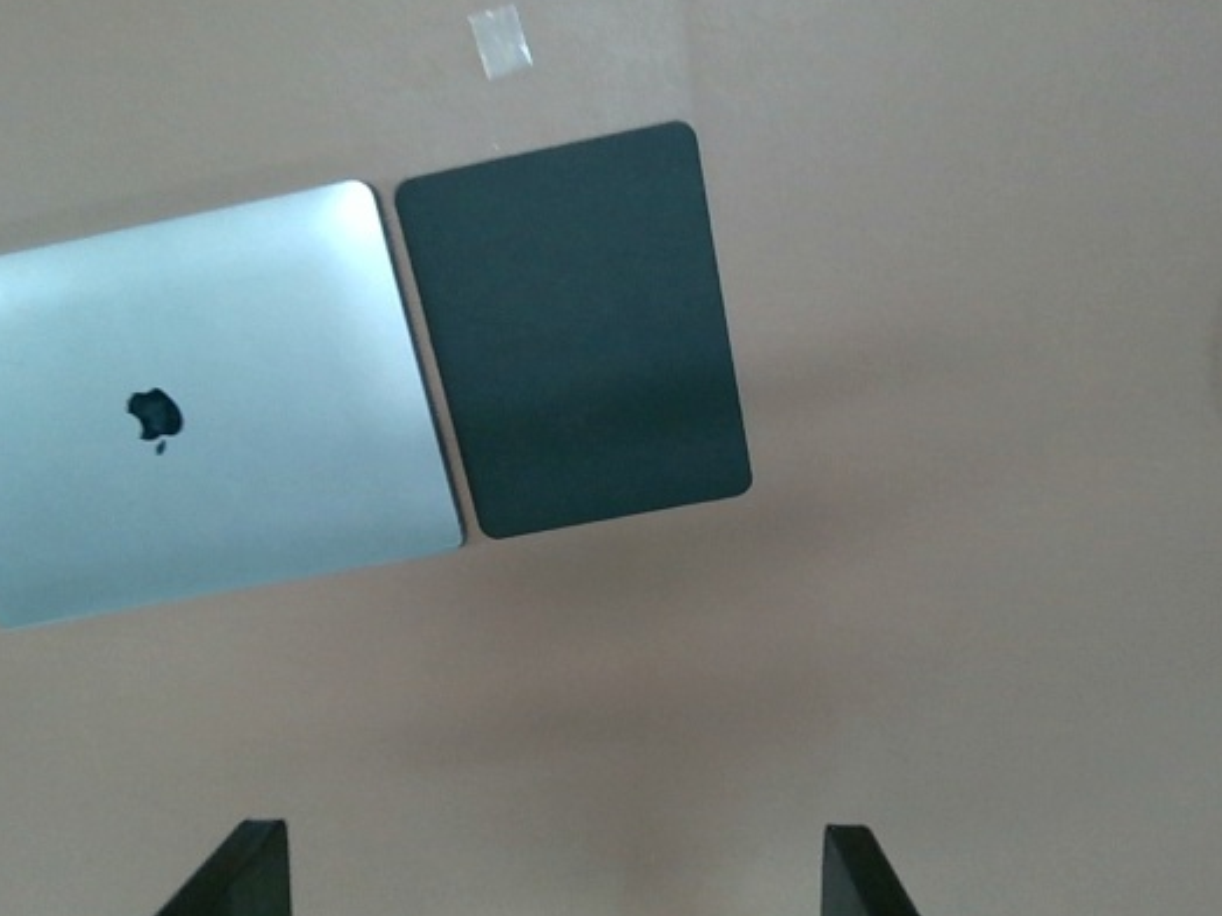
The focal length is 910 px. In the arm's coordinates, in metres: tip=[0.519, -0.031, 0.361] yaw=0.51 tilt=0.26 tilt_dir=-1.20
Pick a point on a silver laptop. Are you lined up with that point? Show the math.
Silver laptop: pixel (174, 410)
Going straight down, the gripper lands at: (618, 389)
Offset right in the picture ≈ -0.250 m
Offset up in the picture ≈ -0.005 m
Picture right, in the arm's axes = (cos(yaw), sin(yaw)) = (cos(0.51), sin(0.51)) = (0.873, 0.488)
Picture up, in the arm's axes = (-sin(yaw), cos(yaw)) = (-0.488, 0.873)
Move = offset right × picture right + offset up × picture up = -0.250 × (0.873, 0.488) + (-0.005) × (-0.488, 0.873) = (-0.216, -0.126) m
New position = tip + move = (0.519, -0.031) + (-0.216, -0.126) = (0.303, -0.157) m
Length of the move = √((-0.216)² + (-0.126)²) = 0.250 m
Lined up (within 0.02 m)? 0.250 ≥ 0.02, so no
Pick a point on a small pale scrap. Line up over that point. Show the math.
Small pale scrap: pixel (496, 26)
Going straight down, the gripper lands at: (618, 389)
Offset right in the picture ≈ -0.057 m
Offset up in the picture ≈ 0.185 m
Picture right, in the arm's axes = (cos(yaw), sin(yaw)) = (cos(0.51), sin(0.51)) = (0.873, 0.488)
Picture up, in the arm's axes = (-sin(yaw), cos(yaw)) = (-0.488, 0.873)
Move = offset right × picture right + offset up × picture up = -0.057 × (0.873, 0.488) + 0.185 × (-0.488, 0.873) = (-0.140, 0.134) m
New position = tip + move = (0.519, -0.031) + (-0.140, 0.134) = (0.379, 0.103) m
Length of the move = √((-0.140)² + 0.134²) = 0.194 m
Lined up to begin with (within 0.02 m)? 0.194 ≥ 0.02, so no
